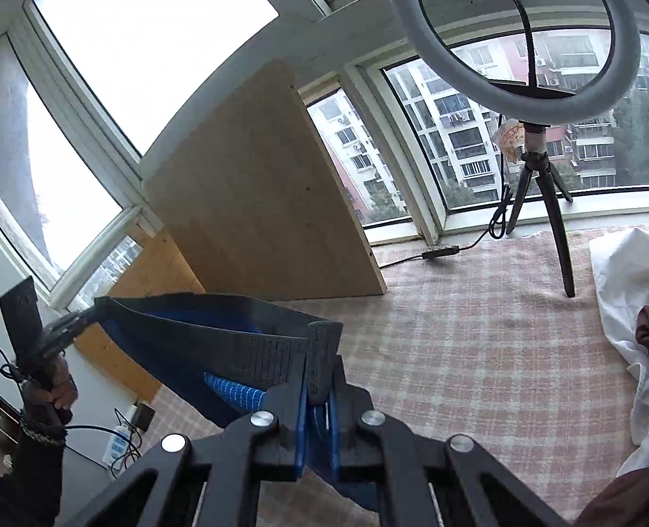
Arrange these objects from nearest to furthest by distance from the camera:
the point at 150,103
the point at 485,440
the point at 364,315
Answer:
the point at 485,440, the point at 364,315, the point at 150,103

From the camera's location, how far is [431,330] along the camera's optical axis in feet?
1.370

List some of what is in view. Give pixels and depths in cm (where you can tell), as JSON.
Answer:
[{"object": "tripod", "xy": [536, 161]}, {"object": "checked cloth", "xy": [481, 330], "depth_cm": 36.1}, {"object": "waistband", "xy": [241, 344]}]

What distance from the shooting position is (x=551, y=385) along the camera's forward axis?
0.239 meters

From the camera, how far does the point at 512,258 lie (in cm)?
41.2

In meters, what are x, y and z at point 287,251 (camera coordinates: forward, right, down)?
(0.578, -0.074, -0.023)

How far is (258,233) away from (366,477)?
0.558 meters

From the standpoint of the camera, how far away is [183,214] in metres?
0.673

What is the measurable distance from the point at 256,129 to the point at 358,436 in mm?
473

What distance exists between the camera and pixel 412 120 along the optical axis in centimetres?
44.3

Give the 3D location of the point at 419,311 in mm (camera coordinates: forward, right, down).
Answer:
(459, 157, 77)

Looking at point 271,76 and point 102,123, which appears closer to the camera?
point 271,76

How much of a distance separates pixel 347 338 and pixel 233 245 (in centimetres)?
33.5

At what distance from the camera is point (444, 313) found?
0.424m

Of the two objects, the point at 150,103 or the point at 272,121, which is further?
the point at 150,103

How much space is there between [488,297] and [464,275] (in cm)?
7.0

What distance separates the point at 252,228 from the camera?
0.581 metres

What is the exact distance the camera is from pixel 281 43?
0.349m
